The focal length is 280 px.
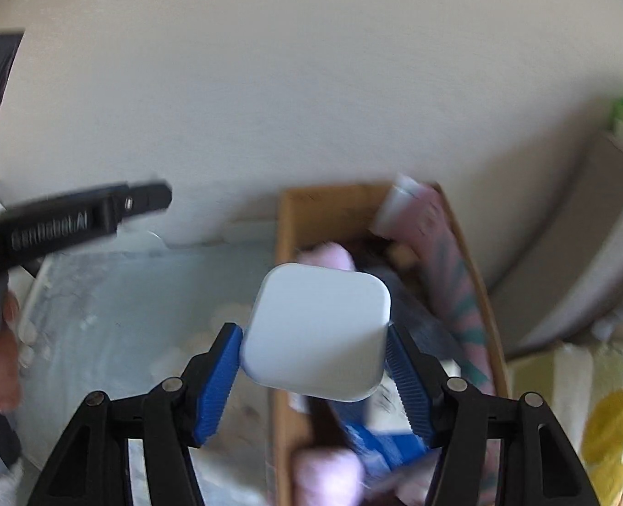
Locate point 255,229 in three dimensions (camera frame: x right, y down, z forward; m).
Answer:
(-0.071, -0.030, 0.351)

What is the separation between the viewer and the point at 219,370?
0.087 metres

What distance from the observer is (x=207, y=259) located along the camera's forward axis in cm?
36.7

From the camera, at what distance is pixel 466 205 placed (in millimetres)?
315

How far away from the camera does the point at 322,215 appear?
1.000 feet

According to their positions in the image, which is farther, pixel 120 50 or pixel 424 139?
pixel 424 139

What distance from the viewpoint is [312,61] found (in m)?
0.193

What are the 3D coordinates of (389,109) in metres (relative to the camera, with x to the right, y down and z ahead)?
(0.071, -0.132, 0.228)

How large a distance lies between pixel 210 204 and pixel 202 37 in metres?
0.194

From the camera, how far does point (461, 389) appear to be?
0.069 meters

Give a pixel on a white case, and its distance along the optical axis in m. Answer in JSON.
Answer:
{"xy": [319, 331], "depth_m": 0.113}

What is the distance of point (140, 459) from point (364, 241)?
37.6 cm

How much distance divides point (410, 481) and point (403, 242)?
258mm

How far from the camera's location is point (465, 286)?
213 millimetres

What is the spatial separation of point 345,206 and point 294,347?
0.213 metres

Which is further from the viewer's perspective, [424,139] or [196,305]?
[196,305]

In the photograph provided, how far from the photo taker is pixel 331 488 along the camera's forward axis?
12.7cm

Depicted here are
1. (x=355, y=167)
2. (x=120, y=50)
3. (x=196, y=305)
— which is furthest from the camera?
(x=196, y=305)
